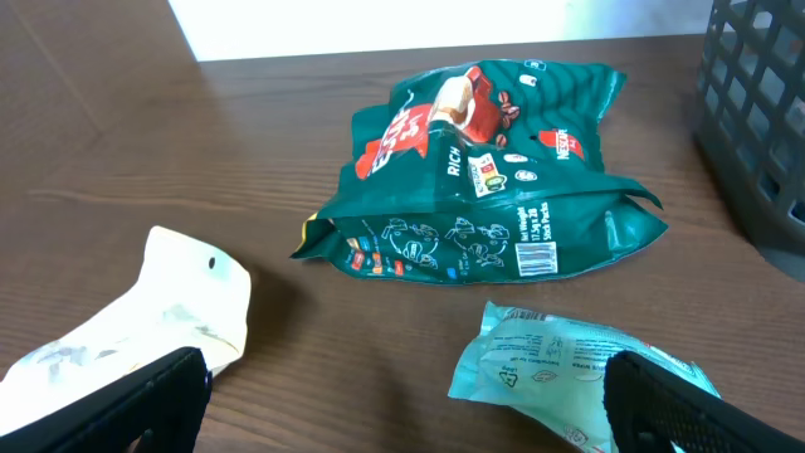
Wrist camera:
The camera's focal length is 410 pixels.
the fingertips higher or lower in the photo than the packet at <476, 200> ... lower
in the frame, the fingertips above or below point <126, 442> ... above
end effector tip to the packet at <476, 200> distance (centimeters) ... 15.1
